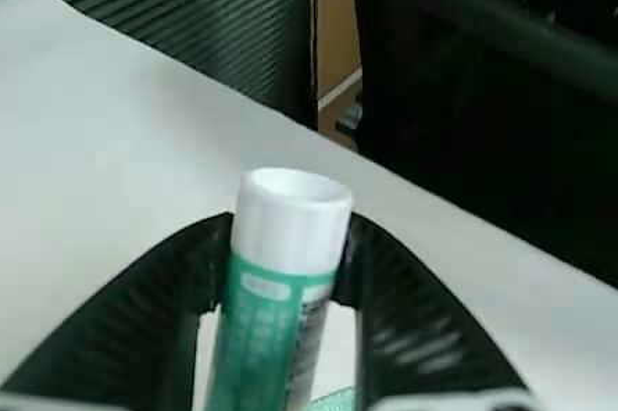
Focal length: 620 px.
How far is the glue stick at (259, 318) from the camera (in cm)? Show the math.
Actual span: about 2.1 cm
Edge pixels: (222, 311), (320, 331)
Apparent span = sqrt((320 - 222)^2 + (331 - 311)^2) = 100 px
Distance from the camera = focal length * actual span / apparent span = 620 * 2.1 / 100 = 13.0 cm
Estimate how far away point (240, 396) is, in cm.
13.2
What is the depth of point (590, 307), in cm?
46.3
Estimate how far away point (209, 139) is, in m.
0.56
